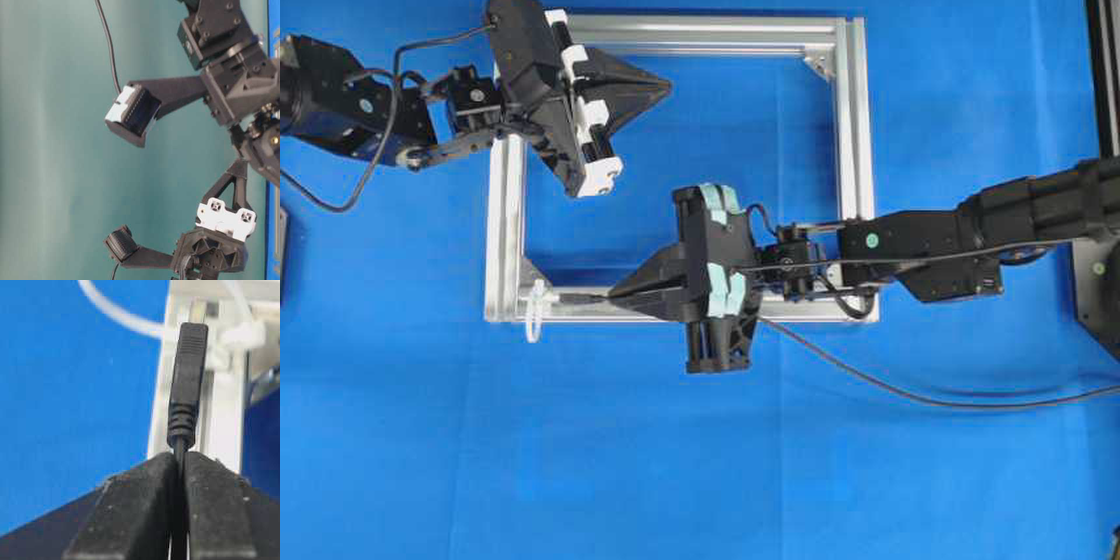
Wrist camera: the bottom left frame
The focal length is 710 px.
distance camera the plug at (190, 386)
(Unit: centimetres) No need to be exact. Return JSON. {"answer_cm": 17}
By how much does the camera's distance to the spot at pixel (145, 358) exceed its distance to the spot at pixel (87, 533) (centimetres)? No need to be exact. Return JSON. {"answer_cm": 18}
Checking: how far is the spot at pixel (30, 432) from my camera right now (centimetres)? No need to be exact. Return JSON. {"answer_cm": 26}
From the camera's point of view, is the spot at pixel (182, 284) more than 15 centimetres away? Return JSON. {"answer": true}
Which is farther away in this picture, the spot at pixel (133, 488) or the spot at pixel (159, 379)? Return JSON. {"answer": "spot at pixel (159, 379)"}
What's the distance to the spot at pixel (101, 297) from the camera position (centimetres)? No need to be exact. Return JSON. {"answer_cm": 22}
Distance from the plug at (190, 386) to the spot at pixel (87, 533) (centimetres)? No need to be exact. Return JSON. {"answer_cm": 8}
